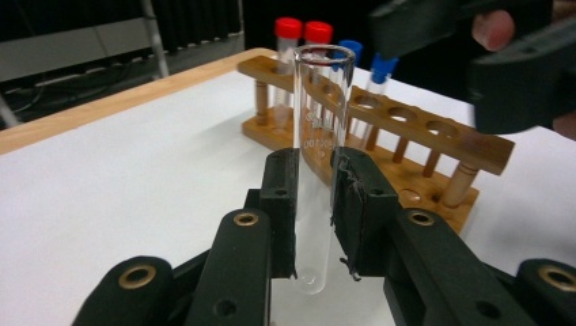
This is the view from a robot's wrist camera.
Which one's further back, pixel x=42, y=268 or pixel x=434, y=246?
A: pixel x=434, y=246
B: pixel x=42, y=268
B

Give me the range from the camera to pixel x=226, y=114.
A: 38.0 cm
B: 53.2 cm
A

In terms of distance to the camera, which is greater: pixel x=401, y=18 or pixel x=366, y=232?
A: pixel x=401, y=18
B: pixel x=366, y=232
A

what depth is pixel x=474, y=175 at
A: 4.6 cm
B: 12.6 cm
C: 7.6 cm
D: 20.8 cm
D

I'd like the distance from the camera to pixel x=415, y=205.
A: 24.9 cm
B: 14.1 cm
A

